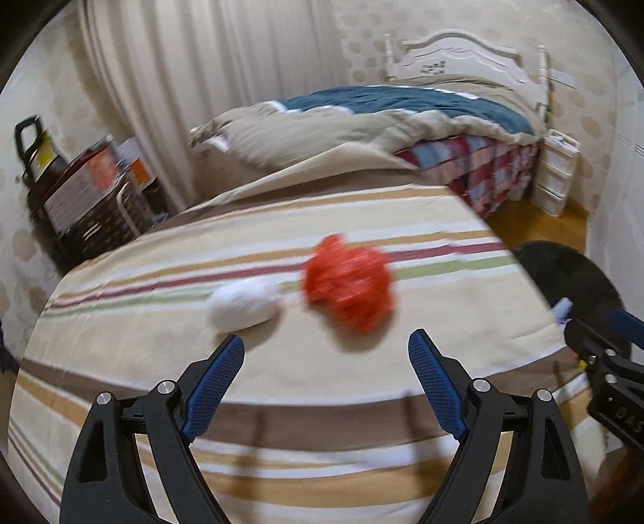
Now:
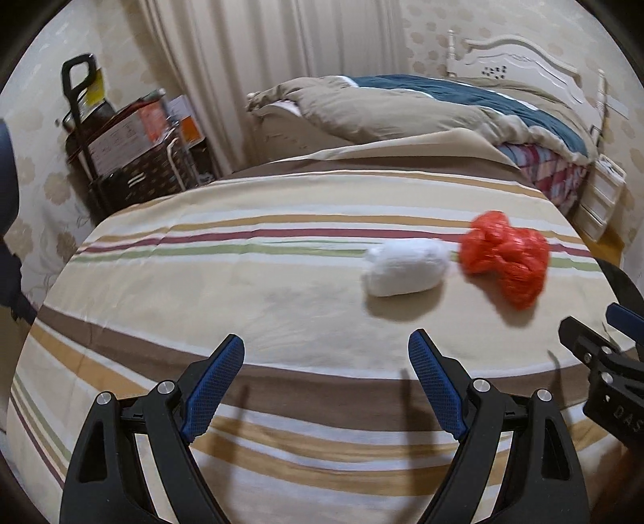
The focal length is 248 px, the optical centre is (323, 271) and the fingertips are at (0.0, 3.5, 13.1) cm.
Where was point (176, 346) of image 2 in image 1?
[106, 380]
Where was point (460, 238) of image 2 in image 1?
[305, 266]
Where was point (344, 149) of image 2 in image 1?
[237, 191]
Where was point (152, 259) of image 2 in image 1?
[94, 313]
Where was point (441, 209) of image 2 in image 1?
[306, 237]
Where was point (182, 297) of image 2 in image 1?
[110, 343]
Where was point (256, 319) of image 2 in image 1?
[148, 356]
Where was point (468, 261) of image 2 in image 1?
[306, 290]
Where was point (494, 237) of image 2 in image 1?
[323, 263]
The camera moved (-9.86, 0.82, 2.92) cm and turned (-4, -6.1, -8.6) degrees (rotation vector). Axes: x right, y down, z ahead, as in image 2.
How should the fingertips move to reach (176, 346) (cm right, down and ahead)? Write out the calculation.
In image 1: (106, 380)
Lens distortion: too large to triangulate
Estimated depth ≈ 14.8 cm
Right of the camera ≈ -10.5 cm
Down from the camera ≈ 5.4 cm
From the fingertips = (right, down, depth) − fingertips = (-10.5, 5.4, 14.8) − (0.0, 3.5, 13.1) = (-10.5, 1.9, 1.7) cm
Between the fingers? no
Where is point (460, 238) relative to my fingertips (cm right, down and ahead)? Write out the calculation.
In image 1: (305, 266)
Lens distortion: too large to triangulate
Estimated depth ≈ 18.6 cm
Right of the camera ≈ 11.6 cm
Down from the camera ≈ -2.8 cm
From the fingertips = (right, down, depth) − fingertips = (11.6, -2.8, 18.6) − (0.0, 3.5, 13.1) = (11.6, -6.3, 5.5) cm
Between the fingers? no
